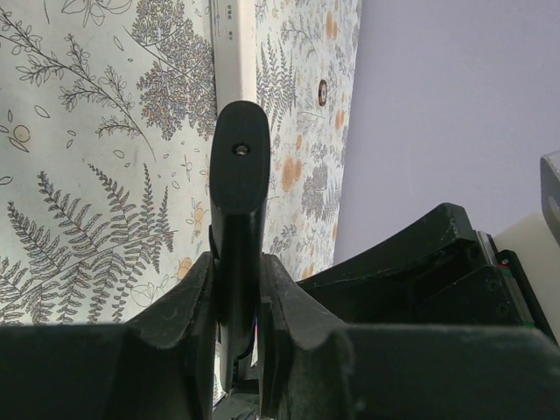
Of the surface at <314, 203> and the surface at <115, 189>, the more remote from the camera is the surface at <314, 203>.
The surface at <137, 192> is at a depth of 8.9 in.
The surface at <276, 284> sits 4.1 in from the camera.
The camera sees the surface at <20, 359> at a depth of 1.2 in.
